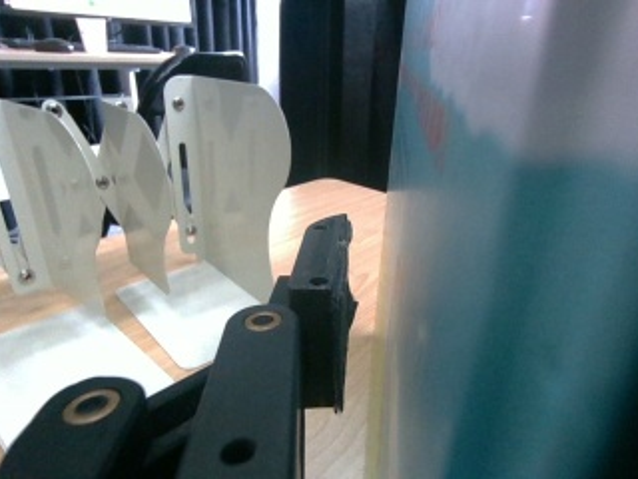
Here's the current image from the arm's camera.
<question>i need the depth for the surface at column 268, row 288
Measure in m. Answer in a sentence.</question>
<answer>From the lens, the surface at column 268, row 288 is about 0.353 m away.</answer>
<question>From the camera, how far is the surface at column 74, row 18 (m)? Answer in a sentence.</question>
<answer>The camera sees the surface at column 74, row 18 at a depth of 1.468 m.</answer>
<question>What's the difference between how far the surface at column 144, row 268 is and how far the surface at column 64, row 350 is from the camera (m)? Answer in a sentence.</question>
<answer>From the camera, the surface at column 144, row 268 is more distant than the surface at column 64, row 350 by 0.053 m.</answer>
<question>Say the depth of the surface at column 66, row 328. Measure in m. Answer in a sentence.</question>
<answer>Looking through the camera, the surface at column 66, row 328 is about 0.332 m away.</answer>
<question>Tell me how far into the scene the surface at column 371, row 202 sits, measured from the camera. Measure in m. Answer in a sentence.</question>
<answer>The range from the camera to the surface at column 371, row 202 is 0.605 m.</answer>
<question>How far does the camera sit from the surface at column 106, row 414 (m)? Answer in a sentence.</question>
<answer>The surface at column 106, row 414 sits 0.062 m from the camera.</answer>
